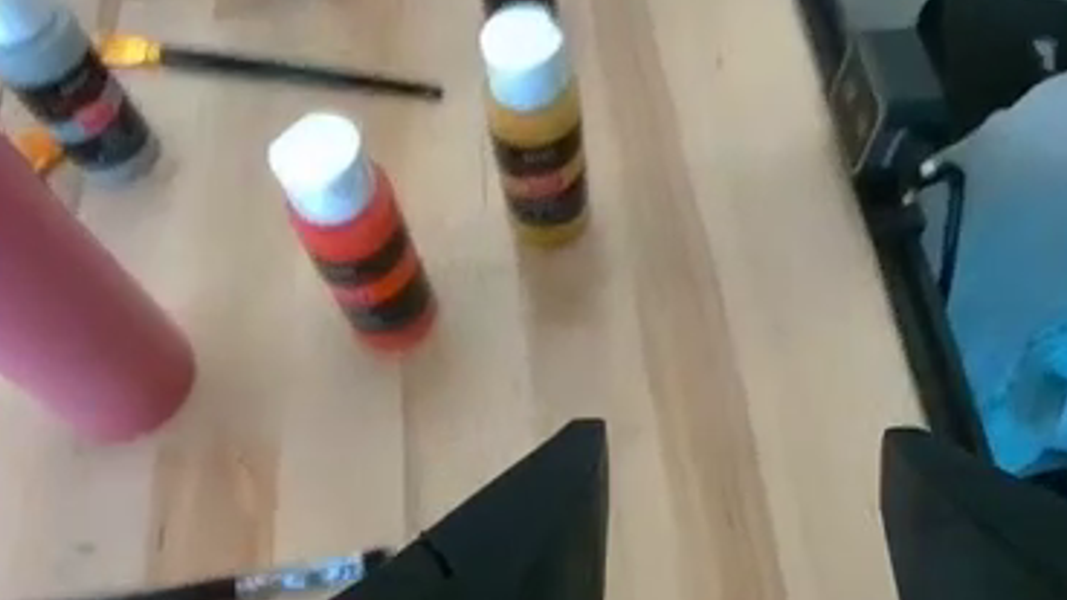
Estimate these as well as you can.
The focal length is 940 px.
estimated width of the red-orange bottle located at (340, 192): 31mm
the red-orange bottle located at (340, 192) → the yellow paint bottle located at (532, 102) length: 68mm
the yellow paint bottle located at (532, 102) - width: 29mm
